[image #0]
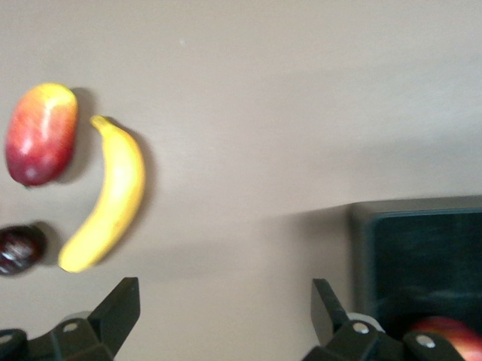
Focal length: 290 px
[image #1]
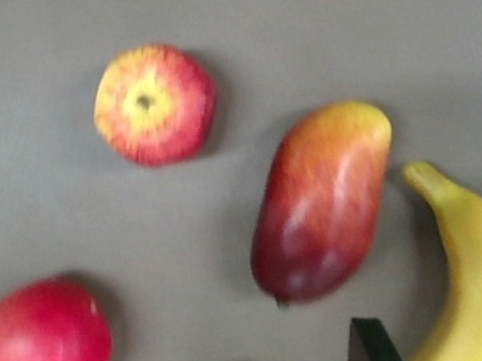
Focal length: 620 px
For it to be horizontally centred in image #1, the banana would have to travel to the left.
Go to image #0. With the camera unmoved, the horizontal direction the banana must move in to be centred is right.
